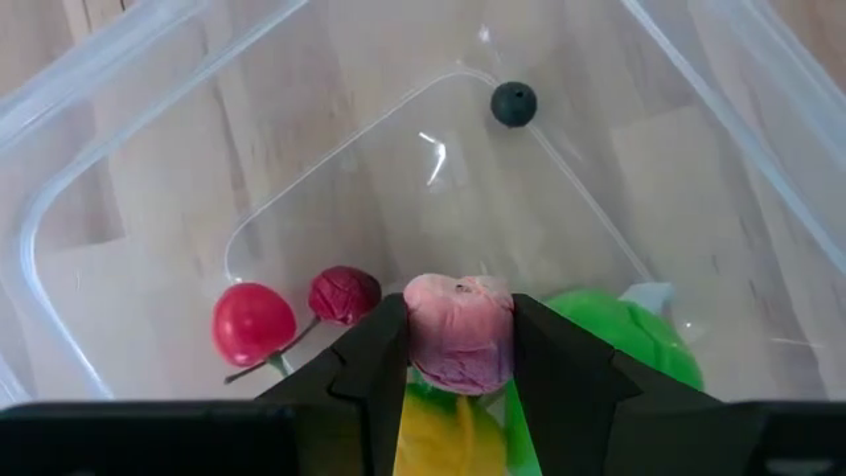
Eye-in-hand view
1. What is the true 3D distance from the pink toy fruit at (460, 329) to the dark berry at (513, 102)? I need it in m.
Just about 0.08 meters.
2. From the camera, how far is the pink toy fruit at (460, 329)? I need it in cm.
It's 9 centimeters away.
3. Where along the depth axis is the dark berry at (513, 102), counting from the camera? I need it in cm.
Depth: 14 centimeters.
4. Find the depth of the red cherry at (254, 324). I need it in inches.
Somewhere near 5 inches.
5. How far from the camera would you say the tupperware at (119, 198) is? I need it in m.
It's about 0.15 meters away.
